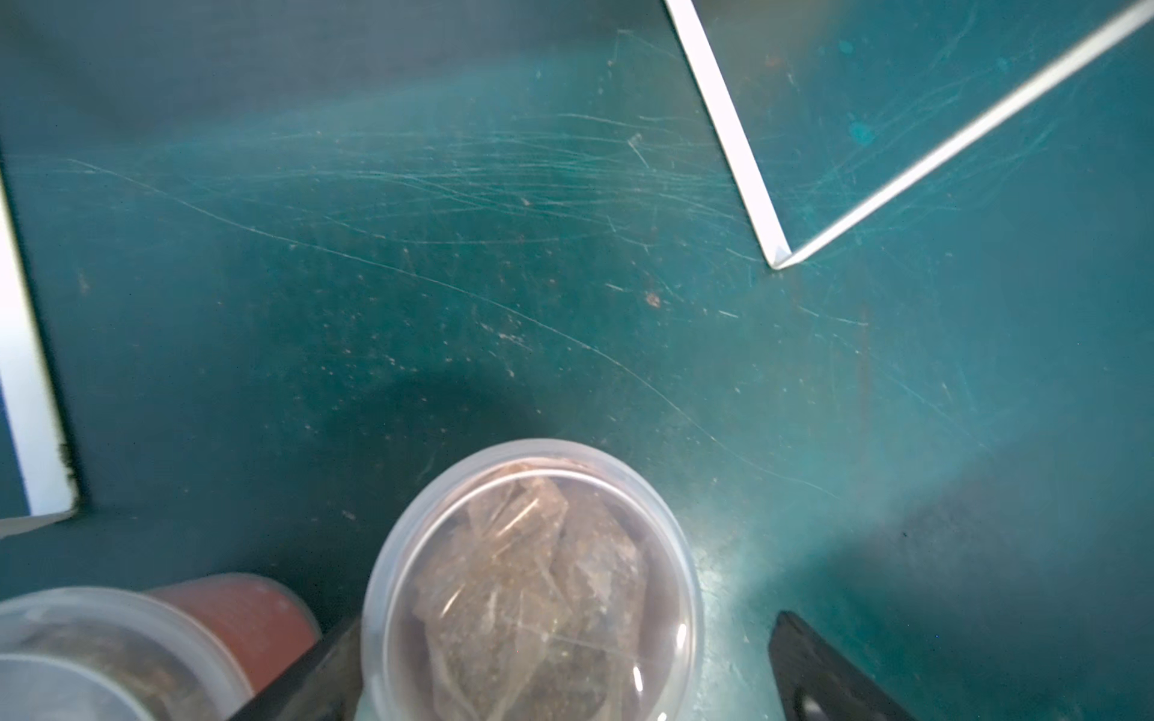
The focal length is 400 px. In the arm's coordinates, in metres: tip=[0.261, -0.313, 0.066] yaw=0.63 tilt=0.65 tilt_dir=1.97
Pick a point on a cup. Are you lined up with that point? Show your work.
Cup: at (94, 649)
Where the gripper would land if lowered vertically: (569, 617)
Gap right in the image ≈ -0.097 m
Gap up in the image ≈ 0.000 m
Image right, in the arm's axes = (cos(yaw), sin(yaw)) = (cos(0.63), sin(0.63)) = (0.808, 0.589)
Image up, in the arm's axes = (-sin(yaw), cos(yaw)) = (-0.589, 0.808)
Move = gap right × image right + gap up × image up = -0.097 × (0.808, 0.589) + 0.000 × (-0.589, 0.808) = (-0.078, -0.057) m
Target = tip + move = (0.261, -0.313) + (-0.078, -0.057) = (0.183, -0.370) m
Length of the move = √((-0.078)² + (-0.057)²) = 0.097 m
Lined up (within 0.02 m)? 0.097 ≥ 0.02, so no
